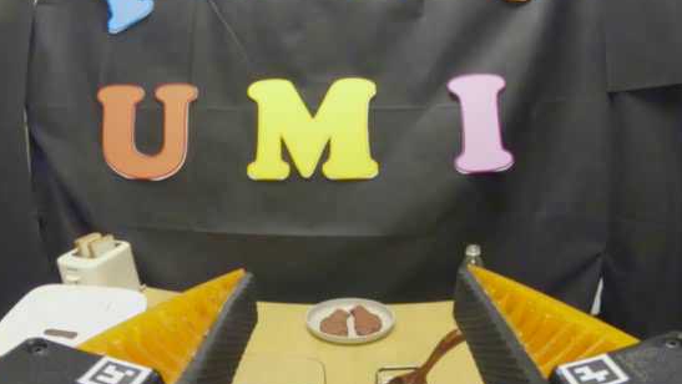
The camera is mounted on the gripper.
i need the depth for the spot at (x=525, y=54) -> 101.4 cm
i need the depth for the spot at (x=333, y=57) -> 105.9 cm
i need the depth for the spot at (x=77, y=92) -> 94.3 cm
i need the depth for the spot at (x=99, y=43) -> 94.9 cm
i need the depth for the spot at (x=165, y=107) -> 103.1 cm
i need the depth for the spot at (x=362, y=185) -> 106.9 cm
